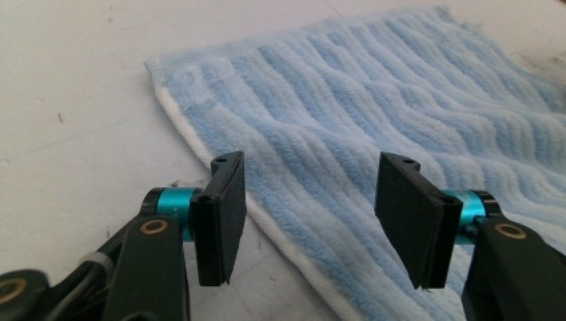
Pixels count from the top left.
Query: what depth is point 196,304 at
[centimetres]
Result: 9.4 cm
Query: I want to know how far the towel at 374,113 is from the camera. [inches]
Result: 6.3 in
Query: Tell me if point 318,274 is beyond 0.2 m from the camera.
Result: no
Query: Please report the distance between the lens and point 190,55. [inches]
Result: 6.2 in
